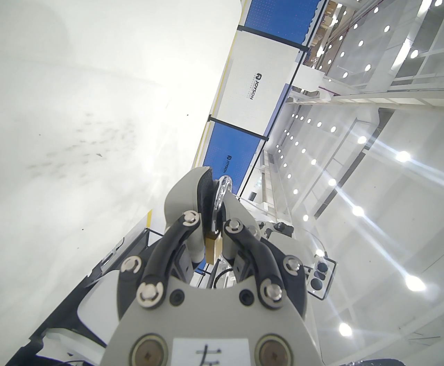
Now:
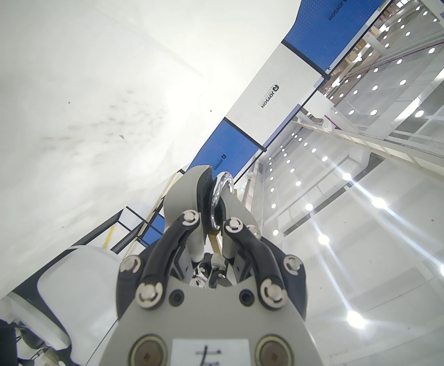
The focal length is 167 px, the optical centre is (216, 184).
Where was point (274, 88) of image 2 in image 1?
[257, 77]
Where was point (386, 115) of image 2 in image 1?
[381, 66]
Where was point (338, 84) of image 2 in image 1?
[322, 52]
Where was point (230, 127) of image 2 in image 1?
[225, 127]
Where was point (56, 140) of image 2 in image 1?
[39, 167]
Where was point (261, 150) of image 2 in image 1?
[264, 140]
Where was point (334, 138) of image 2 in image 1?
[336, 105]
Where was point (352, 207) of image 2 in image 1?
[377, 169]
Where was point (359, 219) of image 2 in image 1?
[389, 179]
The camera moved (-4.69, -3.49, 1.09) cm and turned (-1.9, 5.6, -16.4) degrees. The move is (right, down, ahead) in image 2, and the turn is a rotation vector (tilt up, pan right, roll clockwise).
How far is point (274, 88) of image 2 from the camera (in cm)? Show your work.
In image 1: (257, 77)
Lens distortion: small
Without the rotation = (257, 77) rotated by (1.9, -5.6, 16.4) degrees = (270, 86)
Parallax in x = 270 − 274 = -4 px, too small to triangulate
Depth by eye ≈ 283.6 cm
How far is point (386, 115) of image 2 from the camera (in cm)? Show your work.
In image 1: (381, 66)
Lens distortion: too large to triangulate
Depth by eye ≈ 389.2 cm
